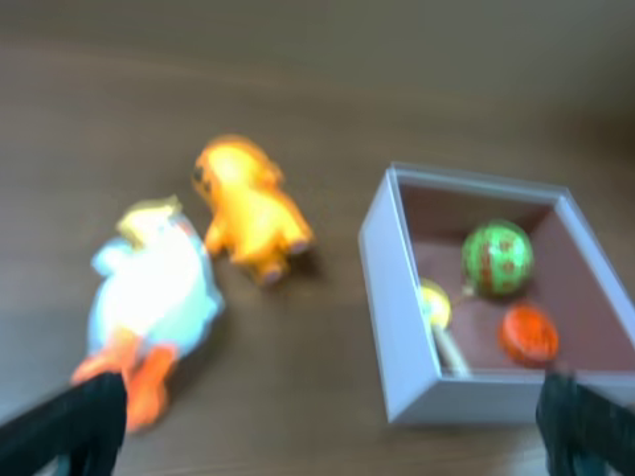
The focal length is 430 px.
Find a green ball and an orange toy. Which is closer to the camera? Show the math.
Green ball: pixel (496, 246), depth ≈ 39.8 cm
Orange toy: pixel (258, 226), depth ≈ 35.1 cm
Compare the depths: 35.1 < 39.8
Closer: orange toy
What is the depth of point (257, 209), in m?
0.359
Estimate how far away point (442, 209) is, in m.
0.415
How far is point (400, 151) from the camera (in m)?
0.581
